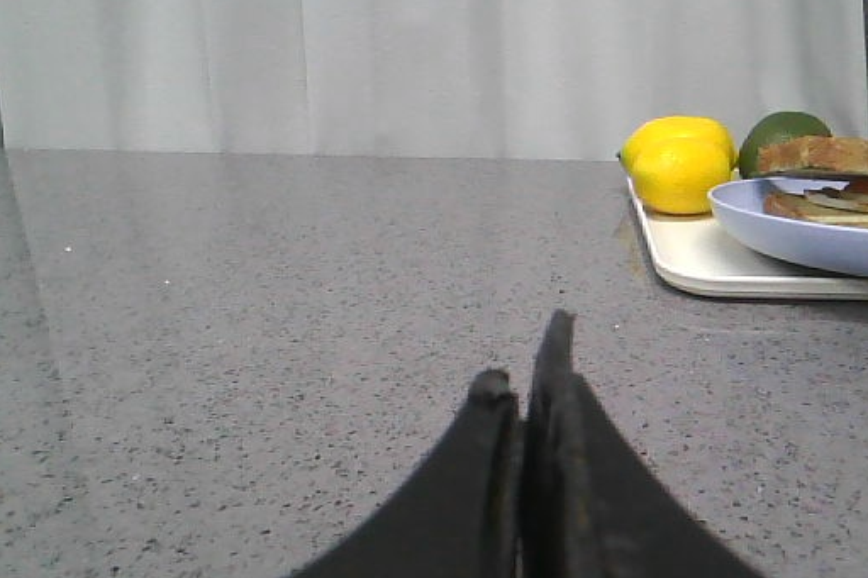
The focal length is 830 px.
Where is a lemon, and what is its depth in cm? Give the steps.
Pixel: (675, 170)
Endpoints: (633, 180), (730, 171)
Span in the image = sqrt((730 - 633)^2 + (180 - 171)^2) = 97 px
Real span ≈ 6.8 cm
Distance = focal length * real span / span in the image = 830 * 6.8 / 97 = 58.2 cm
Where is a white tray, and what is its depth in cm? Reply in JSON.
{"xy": [697, 258], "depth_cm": 51.3}
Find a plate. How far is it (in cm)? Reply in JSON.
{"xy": [863, 253], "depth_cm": 41.0}
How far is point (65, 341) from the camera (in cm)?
39.5
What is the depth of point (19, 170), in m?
0.717
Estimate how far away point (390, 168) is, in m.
0.751
